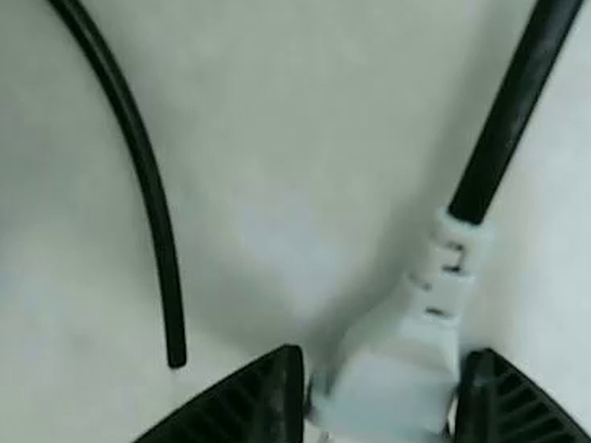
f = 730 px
depth reading for the point at x=559, y=337 (meters):
0.110
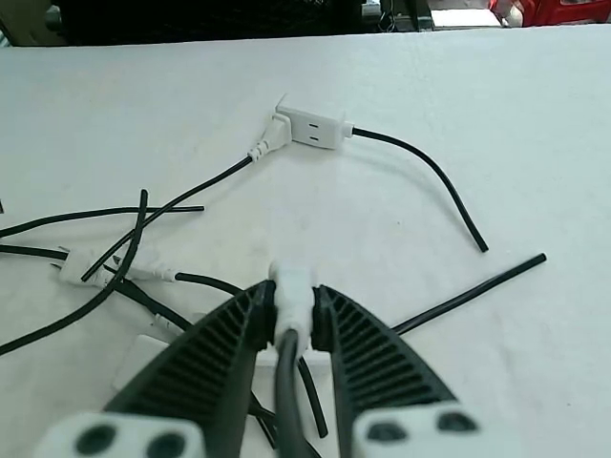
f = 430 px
depth reading for the white rectangular outlet socket at x=318, y=127 (meters):
0.290
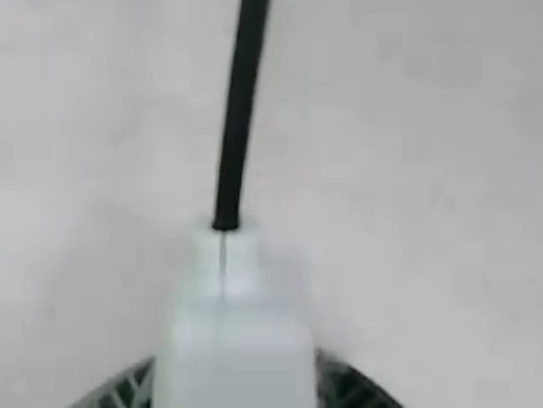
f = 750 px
depth reading for the point at x=359, y=68 (meters):
0.111
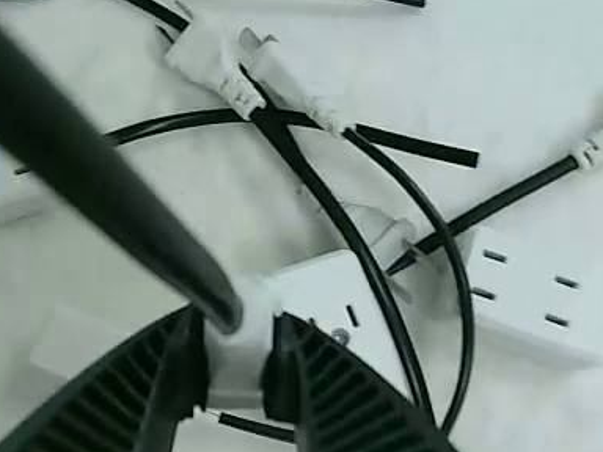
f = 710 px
depth reading for the white plug at x=248, y=324 (meters):
0.124
